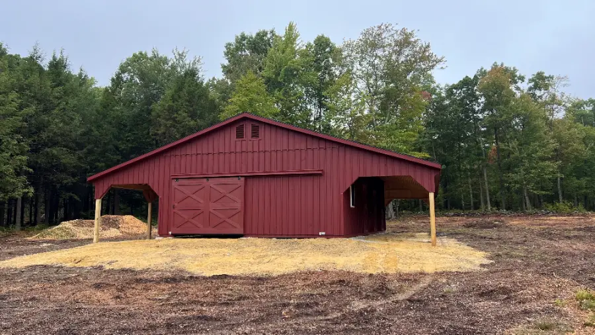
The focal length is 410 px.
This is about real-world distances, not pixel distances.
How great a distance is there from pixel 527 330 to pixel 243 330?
3.01m

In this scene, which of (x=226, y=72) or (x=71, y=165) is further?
(x=226, y=72)

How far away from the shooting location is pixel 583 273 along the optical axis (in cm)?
792

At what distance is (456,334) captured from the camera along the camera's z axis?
420 centimetres

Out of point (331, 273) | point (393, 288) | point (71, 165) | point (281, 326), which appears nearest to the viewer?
point (281, 326)

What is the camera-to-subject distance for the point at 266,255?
1043 cm

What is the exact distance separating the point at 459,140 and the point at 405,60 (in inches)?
602

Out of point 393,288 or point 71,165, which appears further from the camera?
point 71,165

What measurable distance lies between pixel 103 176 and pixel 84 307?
10.7m

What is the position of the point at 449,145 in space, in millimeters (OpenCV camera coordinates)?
(16696, -2427, 44438)

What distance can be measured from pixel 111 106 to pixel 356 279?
33.6m

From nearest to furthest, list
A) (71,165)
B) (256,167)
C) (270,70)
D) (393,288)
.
(393,288)
(256,167)
(71,165)
(270,70)

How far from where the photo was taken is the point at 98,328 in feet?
15.4

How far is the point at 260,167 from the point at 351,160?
324 centimetres

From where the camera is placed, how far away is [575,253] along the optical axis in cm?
1083

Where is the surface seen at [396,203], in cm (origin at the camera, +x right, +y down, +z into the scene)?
(926, 335, 3775)

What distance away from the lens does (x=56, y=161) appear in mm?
27562

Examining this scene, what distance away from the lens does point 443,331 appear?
4.32m

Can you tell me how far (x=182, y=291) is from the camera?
270 inches

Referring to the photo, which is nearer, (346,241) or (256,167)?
(346,241)

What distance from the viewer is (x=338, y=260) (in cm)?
946

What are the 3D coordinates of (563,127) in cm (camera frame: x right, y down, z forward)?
(2710, -407, 4131)

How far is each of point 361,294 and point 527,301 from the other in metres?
2.29
